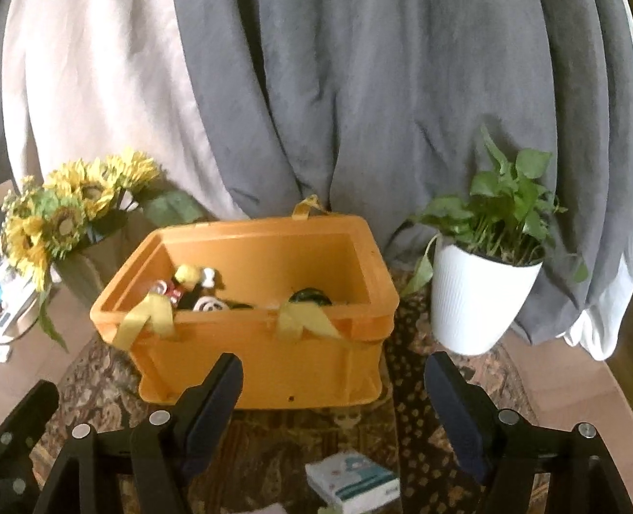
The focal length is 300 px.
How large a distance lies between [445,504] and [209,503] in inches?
8.87

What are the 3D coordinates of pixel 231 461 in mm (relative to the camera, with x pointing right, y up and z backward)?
(-90, -205, -245)

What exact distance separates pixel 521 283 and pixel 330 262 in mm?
244

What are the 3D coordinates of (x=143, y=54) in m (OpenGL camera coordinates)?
(-0.276, 0.323, -0.335)

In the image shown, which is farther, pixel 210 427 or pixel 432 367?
pixel 432 367

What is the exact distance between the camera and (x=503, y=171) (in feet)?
0.942

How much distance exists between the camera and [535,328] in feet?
1.147

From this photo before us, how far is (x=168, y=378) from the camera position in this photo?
290mm

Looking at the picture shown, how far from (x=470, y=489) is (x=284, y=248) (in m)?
0.362

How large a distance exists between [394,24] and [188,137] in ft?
1.193

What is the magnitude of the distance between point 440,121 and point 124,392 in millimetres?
578

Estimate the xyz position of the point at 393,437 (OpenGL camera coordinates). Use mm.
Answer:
(78, -188, -266)

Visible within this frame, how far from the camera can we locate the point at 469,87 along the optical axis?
306mm

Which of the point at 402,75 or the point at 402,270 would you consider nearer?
the point at 402,75

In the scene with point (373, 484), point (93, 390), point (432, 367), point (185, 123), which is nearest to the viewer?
point (432, 367)

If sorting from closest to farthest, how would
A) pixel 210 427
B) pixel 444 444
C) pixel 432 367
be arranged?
1. pixel 210 427
2. pixel 432 367
3. pixel 444 444

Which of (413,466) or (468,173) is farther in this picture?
(468,173)

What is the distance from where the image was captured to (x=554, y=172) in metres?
0.290

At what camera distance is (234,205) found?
53.7cm

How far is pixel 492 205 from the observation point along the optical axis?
0.899 ft

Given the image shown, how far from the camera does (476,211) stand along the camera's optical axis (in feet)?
0.944

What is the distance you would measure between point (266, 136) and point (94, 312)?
0.302 m

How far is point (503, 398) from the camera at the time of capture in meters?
0.286
